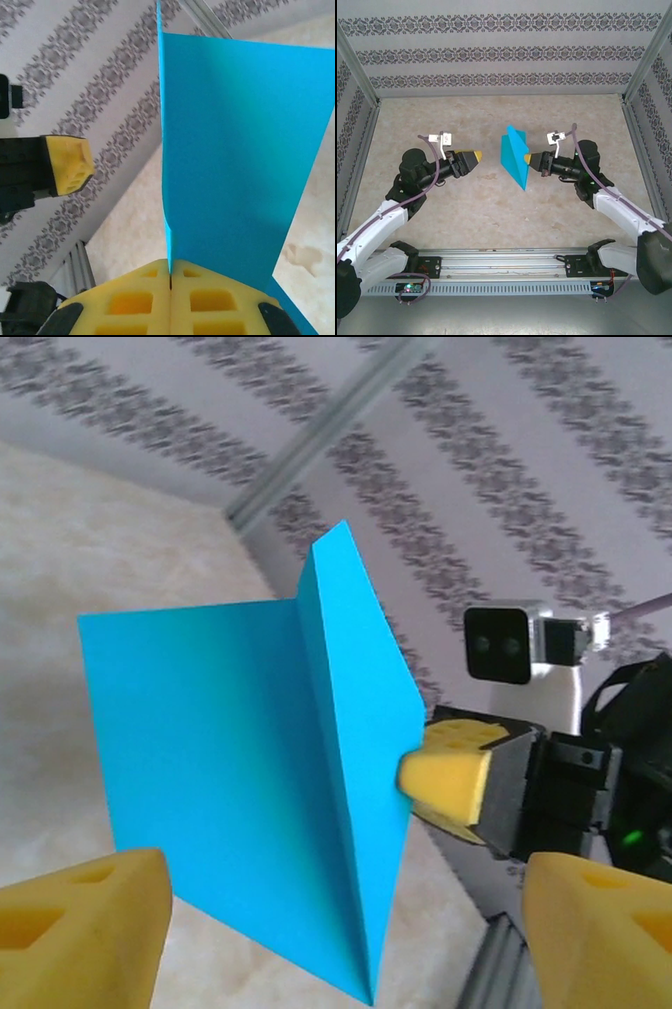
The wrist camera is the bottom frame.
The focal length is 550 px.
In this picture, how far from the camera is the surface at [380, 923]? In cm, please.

It's roughly 23.7 centimeters from the lens.

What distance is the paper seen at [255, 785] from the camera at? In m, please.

It's 0.225 meters away.

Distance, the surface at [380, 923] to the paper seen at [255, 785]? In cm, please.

Estimated: 8.2 centimeters.

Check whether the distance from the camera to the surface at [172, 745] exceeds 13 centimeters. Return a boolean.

True

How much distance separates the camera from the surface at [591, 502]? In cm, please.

Depth: 69.3 centimeters.

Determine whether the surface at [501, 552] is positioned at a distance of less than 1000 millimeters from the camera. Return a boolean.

True

